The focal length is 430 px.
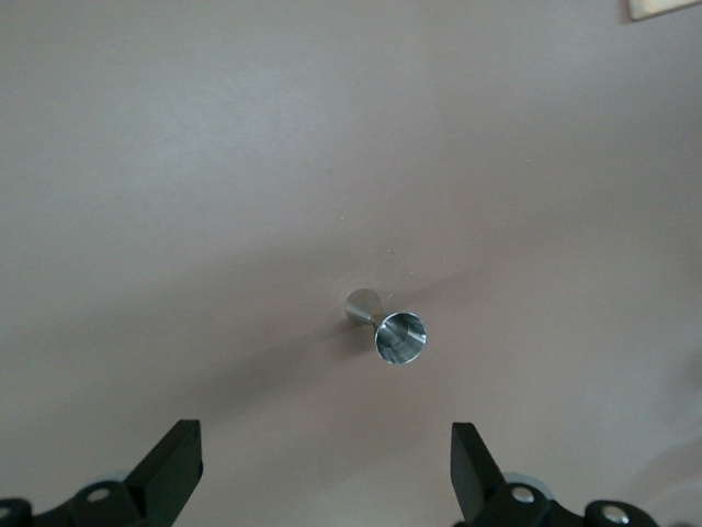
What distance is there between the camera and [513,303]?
538 mm

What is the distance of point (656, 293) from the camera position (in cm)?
61.1

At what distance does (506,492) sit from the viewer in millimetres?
105

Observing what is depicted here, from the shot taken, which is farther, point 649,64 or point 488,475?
point 649,64

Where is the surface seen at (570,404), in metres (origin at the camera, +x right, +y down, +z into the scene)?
(0.306, 0.193, 0.597)

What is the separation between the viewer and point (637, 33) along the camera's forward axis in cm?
52.4

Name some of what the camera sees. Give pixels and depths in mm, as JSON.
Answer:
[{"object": "jigger", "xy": [389, 328], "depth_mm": 390}]

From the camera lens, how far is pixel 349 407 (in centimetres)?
49.4

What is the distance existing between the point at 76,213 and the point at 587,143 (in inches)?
22.58

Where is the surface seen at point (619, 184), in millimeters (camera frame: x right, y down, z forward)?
(348, -110, 556)

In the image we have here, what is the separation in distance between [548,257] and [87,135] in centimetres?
52.4

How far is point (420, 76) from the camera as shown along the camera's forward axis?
0.451m

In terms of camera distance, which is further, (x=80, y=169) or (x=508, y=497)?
(x=80, y=169)

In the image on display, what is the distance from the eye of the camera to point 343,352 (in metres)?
0.480

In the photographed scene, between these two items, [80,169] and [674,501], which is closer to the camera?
[80,169]

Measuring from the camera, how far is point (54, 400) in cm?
40.0

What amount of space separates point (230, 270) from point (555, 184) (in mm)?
402

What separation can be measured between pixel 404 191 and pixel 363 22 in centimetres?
17.4
